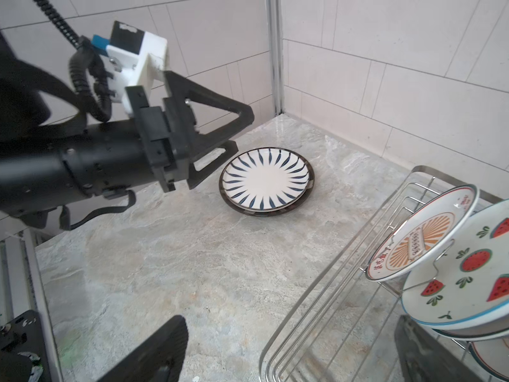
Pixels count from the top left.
Q1. lateral offset of the dish rack at <331, 343> from the gripper fingers? Use a full sentence.
A1. Compared with the fingertips, the dish rack at <331, 343> sits off to the side by 2.8 inches right.

Q2. The gripper needs to line up with the blue-stroked white plate at <265, 177>; what side-to-side move does that take? Use a full sentence.
A2. Relative to the jaws, the side-to-side position of the blue-stroked white plate at <265, 177> is 1.7 inches left.

Q3. What depth does the camera see the blue-stroked white plate at <265, 177> at? Use a full sentence.
A3. The distance between the lens and the blue-stroked white plate at <265, 177> is 20.3 inches.

